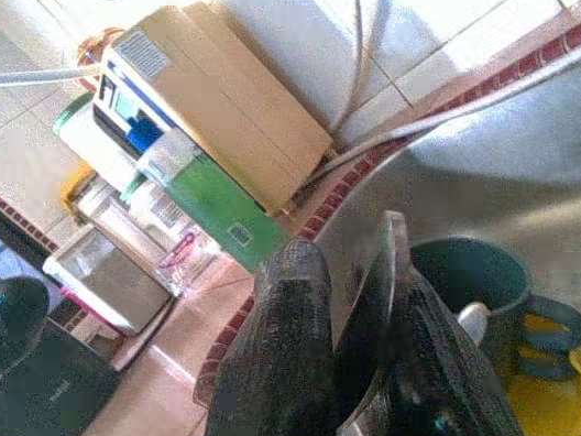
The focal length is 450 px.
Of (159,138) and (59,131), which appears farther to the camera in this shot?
(59,131)

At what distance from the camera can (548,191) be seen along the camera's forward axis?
396 mm

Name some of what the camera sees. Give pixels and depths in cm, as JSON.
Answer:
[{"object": "teal mug", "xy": [472, 272], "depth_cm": 28.9}]

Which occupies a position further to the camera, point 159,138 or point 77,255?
point 77,255

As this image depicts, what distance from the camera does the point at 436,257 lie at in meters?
0.29

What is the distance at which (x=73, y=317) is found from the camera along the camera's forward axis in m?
1.02

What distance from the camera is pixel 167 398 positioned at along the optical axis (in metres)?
0.37

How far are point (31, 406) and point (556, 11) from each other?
0.68m

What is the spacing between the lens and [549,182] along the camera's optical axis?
390 mm

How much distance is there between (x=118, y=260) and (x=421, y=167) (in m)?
0.57

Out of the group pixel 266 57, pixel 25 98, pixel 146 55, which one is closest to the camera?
pixel 146 55

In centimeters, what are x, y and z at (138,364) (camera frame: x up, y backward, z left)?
(-19.0, -57.7, 19.7)

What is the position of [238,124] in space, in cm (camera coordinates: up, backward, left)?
(11.1, -54.0, 6.3)

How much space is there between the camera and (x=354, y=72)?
540 millimetres

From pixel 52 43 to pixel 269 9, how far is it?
22.28 inches

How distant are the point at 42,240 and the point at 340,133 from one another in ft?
2.42

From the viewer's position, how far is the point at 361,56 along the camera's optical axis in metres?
0.52

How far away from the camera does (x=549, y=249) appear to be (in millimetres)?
389
